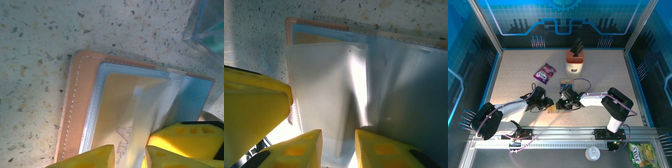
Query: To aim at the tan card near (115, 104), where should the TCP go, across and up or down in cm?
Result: 0.9 cm left; 2.4 cm up
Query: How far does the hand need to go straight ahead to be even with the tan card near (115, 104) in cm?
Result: about 1.7 cm
